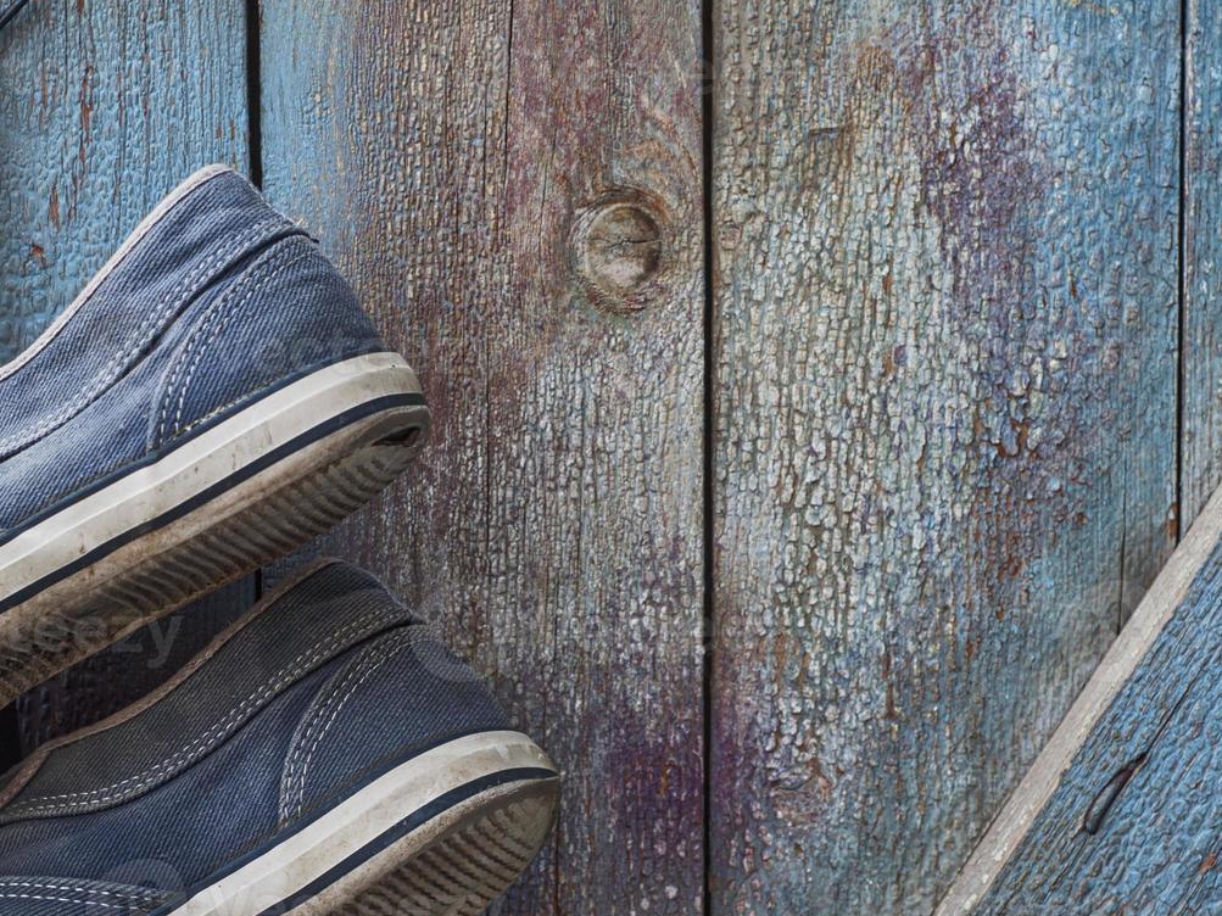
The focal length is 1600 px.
What's the camera depth reading for the knot in wood at (619,250)? I need it in centimetres. Number only.
Answer: 42.6
What is the true 3D distance from the knot in wood at (619,250) to the spot at (27,303)? I need it in centimetres. Number only.
Answer: 15.8
depth from camera for the spot at (547,468)
I need it in centimetres. Number only.
Answer: 42.6
how far apart the spot at (547,468) and the spot at (986,631)
I need it in centimetres. Number only.
Answer: 12.4
how far away is the spot at (27,303) from the camera in this shot
I need it in centimetres. Number only.
Answer: 42.3
The spot at (986,631) — depth? I need it in centimetres. Number only.
Answer: 42.5
Could you estimate how far the spot at (939,378) is from the camera? I need it in centimetres. Number only.
Answer: 42.5
